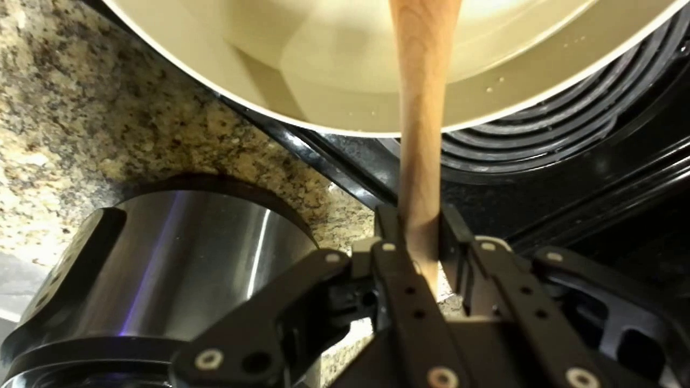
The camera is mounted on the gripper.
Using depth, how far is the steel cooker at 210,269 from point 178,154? 13.0 centimeters
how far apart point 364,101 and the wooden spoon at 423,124 8.4 centimeters
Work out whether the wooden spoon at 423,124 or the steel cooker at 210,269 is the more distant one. the steel cooker
